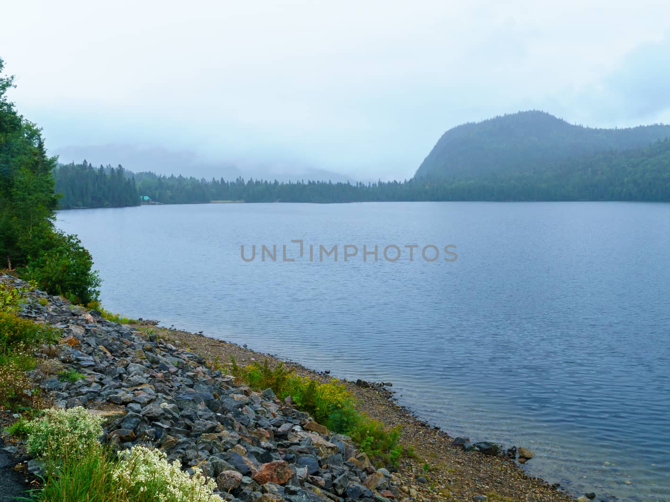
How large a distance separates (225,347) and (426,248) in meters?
53.9

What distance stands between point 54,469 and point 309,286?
39.2 metres

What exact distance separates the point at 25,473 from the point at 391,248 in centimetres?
6958

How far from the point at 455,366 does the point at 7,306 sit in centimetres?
1854

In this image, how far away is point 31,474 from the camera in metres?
6.76

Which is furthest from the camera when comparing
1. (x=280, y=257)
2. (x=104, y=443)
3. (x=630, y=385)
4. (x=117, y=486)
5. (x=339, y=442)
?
(x=280, y=257)

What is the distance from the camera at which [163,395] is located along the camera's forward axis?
1069cm

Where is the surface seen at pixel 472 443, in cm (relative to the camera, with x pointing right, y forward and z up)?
(448, 1577, -629)

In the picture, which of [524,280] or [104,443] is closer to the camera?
[104,443]

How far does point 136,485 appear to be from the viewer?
5912 millimetres

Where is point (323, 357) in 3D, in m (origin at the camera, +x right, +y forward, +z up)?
(-0.58, 25.54, -5.57)

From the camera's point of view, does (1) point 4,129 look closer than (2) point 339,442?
No

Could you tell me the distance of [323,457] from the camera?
10635mm

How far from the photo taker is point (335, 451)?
36.7 ft

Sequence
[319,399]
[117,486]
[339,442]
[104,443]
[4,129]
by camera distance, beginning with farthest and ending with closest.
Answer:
[4,129] → [319,399] → [339,442] → [104,443] → [117,486]

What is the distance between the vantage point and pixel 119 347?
50.4 feet

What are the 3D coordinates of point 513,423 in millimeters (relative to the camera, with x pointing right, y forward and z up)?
(6570, 17725, -6339)

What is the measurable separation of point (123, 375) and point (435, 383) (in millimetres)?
13923

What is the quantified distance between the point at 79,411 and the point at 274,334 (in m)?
23.0

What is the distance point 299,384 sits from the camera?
16.5 metres

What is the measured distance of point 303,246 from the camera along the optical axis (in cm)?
7872

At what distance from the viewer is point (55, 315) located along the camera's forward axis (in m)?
17.2

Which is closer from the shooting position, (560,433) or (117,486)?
(117,486)
